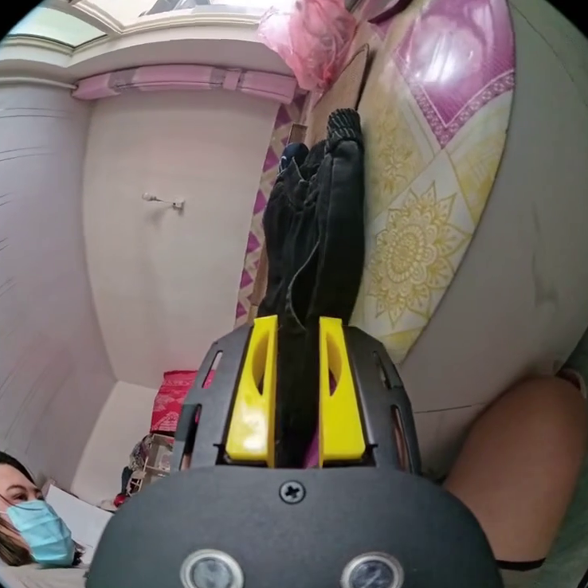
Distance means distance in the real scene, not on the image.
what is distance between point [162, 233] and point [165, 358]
It comes to 177.8cm.
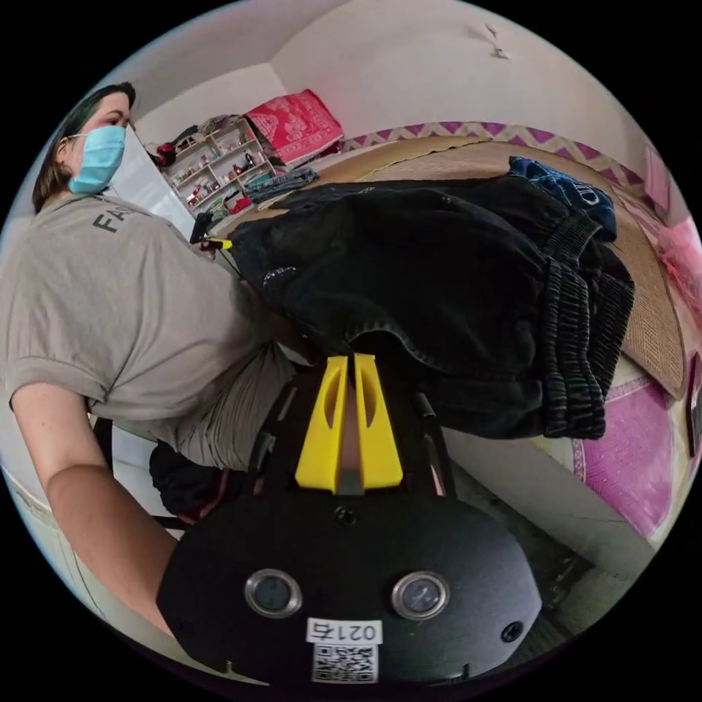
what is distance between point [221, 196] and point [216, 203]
It comes to 12.7cm.
